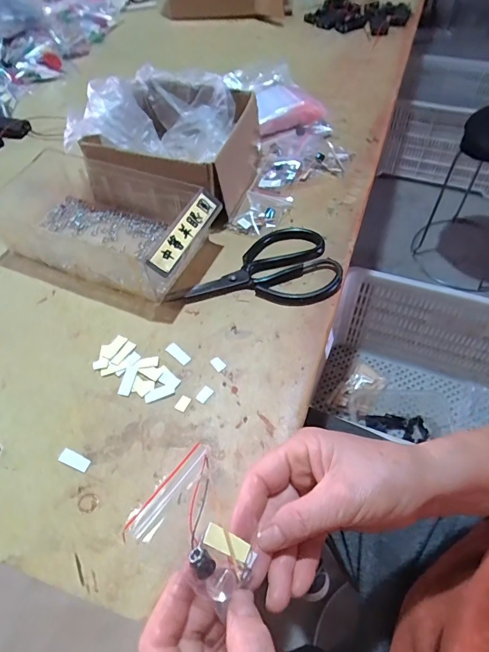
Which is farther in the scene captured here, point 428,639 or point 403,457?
point 428,639

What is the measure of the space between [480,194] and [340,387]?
1.151m

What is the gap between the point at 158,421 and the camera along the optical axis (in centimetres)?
36.2

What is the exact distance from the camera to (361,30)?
0.816m

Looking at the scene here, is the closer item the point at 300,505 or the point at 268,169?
the point at 300,505

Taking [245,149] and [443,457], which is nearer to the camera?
[443,457]

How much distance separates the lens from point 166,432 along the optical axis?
0.356 m

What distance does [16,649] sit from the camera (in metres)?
0.271

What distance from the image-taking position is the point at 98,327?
1.396ft

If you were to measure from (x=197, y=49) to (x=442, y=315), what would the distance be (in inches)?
33.17

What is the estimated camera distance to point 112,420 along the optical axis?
0.366 meters

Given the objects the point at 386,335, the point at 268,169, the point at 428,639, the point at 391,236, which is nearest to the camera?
the point at 428,639

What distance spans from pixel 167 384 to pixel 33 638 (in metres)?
0.201

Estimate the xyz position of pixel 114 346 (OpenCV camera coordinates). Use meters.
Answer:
(-0.130, 0.020, 0.411)

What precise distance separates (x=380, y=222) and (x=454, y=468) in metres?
1.440

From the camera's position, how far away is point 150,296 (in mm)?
437

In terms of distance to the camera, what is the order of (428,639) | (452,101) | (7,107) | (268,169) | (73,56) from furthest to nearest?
(452,101) → (73,56) → (7,107) → (268,169) → (428,639)

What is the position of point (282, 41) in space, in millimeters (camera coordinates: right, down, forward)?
(82, -605, 877)

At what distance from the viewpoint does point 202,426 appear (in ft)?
1.175

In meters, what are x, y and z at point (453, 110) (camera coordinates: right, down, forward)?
(0.765, -0.788, 1.506)

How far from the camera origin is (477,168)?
5.444 feet

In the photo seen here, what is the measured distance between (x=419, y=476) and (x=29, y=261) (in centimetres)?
46.5

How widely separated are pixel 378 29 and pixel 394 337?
72.7 centimetres
